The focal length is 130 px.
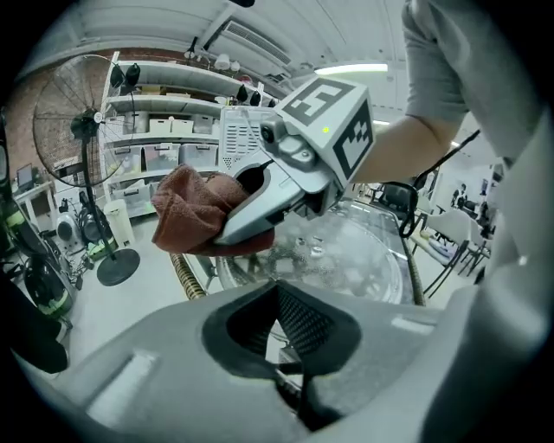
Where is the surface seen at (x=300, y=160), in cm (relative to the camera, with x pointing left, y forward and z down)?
(-2.4, 11.8, -5.6)

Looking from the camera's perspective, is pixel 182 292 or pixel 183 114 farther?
pixel 183 114

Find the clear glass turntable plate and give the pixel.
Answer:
[363,260]

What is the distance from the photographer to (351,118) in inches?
3.47

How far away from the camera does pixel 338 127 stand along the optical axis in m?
0.090

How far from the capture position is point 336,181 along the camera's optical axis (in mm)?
119

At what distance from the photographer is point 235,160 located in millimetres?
352

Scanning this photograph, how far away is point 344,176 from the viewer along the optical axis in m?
0.120

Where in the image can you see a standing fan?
(82, 130)

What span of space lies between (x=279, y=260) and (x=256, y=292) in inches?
3.84

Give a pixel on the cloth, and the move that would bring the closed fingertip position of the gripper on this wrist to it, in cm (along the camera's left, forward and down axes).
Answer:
(195, 211), offset (8.7, 0.6, -6.1)

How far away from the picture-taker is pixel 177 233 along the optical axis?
4.37 inches

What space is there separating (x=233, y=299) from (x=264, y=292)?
19 millimetres

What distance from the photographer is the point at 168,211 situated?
0.105 meters

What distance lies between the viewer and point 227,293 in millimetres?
68

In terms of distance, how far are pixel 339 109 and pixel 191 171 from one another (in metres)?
0.156

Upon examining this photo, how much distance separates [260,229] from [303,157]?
0.280 feet

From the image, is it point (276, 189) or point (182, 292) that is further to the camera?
point (182, 292)

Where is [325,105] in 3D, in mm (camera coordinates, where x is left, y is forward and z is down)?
(-46, 95, -106)

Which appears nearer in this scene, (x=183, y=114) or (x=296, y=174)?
(x=296, y=174)
